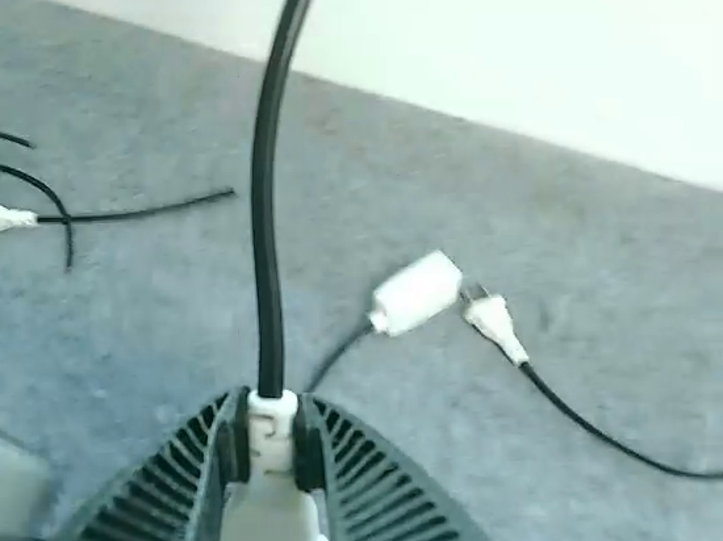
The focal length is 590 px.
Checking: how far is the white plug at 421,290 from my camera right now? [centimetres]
In camera coordinates, the white plug at 421,290 has a depth of 34.7 centimetres.
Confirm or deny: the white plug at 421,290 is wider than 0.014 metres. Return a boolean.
true
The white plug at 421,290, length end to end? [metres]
The object referred to as the white plug at 421,290 is roughly 0.062 metres long.
